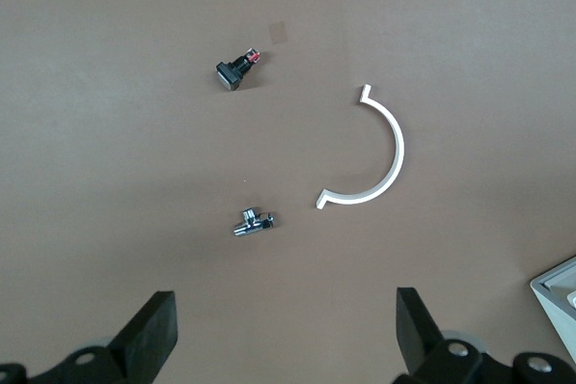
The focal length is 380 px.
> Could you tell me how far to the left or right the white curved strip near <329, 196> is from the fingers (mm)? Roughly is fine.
36 to the right
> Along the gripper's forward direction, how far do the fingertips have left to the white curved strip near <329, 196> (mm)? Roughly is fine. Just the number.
388
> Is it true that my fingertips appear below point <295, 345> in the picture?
no
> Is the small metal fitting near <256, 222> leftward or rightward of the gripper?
left
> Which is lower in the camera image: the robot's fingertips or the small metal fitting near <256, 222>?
the robot's fingertips
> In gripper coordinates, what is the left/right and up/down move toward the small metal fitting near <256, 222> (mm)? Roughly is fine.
73 to the left / 70 down
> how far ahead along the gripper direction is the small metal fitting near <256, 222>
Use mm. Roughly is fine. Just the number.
387
